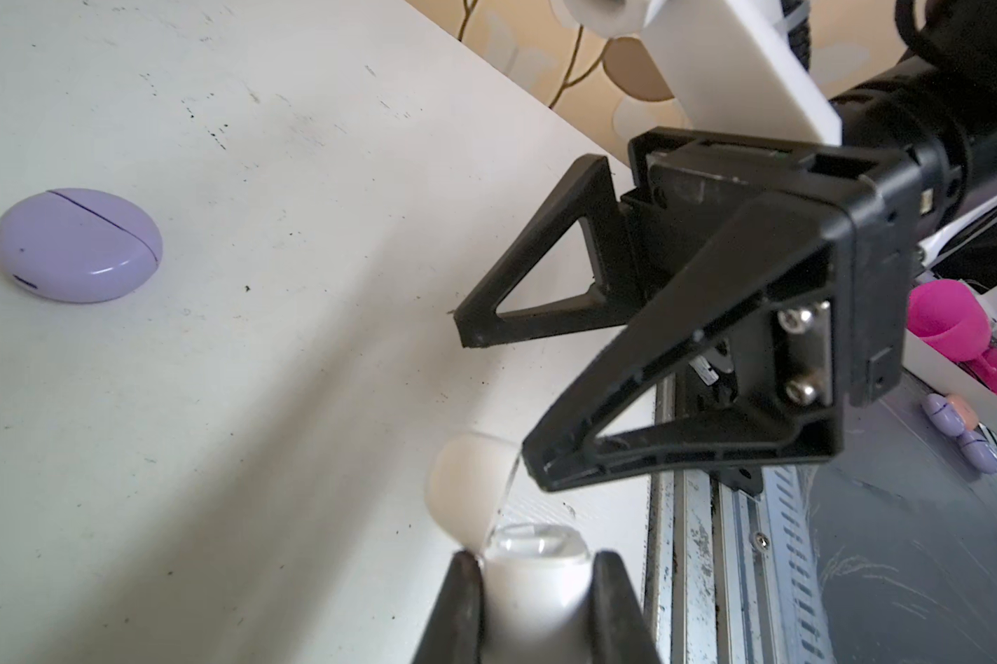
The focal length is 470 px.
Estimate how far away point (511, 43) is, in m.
0.589
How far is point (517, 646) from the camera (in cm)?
7.5
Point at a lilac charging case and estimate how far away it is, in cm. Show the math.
Pixel: (74, 240)
Opposite edges: (77, 188), (77, 302)
Span in pixels = 302 - 188 = 114 px
True span ≈ 4.6 cm
Depth = focal length * true span / span in pixels = 470 * 4.6 / 114 = 19.0 cm
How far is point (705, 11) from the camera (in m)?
0.111
